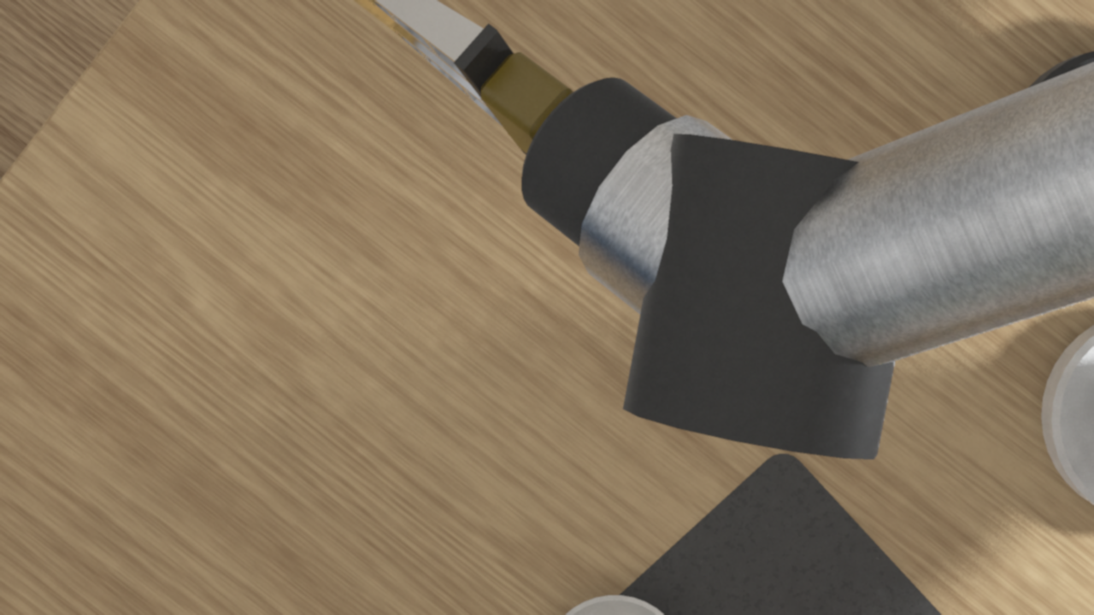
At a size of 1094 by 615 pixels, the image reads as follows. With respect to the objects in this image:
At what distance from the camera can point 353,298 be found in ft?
4.279

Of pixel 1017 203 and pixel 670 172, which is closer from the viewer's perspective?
pixel 1017 203

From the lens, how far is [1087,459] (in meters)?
1.272

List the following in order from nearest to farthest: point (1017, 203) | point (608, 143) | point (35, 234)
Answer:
point (1017, 203)
point (608, 143)
point (35, 234)

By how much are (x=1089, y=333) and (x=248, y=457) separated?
1.689ft

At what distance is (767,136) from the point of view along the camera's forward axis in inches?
51.12

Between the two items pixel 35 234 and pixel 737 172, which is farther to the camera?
pixel 35 234

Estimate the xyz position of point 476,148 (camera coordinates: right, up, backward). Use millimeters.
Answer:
(-43, 97, -1299)

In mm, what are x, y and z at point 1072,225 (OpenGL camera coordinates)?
(173, 27, -704)

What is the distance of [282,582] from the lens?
1313 mm

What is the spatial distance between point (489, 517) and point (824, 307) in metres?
0.572

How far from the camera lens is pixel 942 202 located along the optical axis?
733 mm

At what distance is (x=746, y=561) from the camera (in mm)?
1310

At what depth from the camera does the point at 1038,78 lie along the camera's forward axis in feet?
4.228

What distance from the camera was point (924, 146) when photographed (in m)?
0.749

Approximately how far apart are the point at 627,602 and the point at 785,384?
537 mm

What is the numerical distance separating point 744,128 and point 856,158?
51.8cm

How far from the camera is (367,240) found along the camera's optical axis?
1.302 metres

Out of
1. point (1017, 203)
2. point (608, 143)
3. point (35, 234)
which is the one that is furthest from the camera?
point (35, 234)

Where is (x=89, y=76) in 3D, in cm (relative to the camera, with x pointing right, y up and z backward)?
(-27.8, 14.0, -129.8)

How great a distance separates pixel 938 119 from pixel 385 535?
16.60 inches

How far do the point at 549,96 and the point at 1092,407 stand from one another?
1.791 ft

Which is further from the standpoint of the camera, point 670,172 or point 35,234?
point 35,234
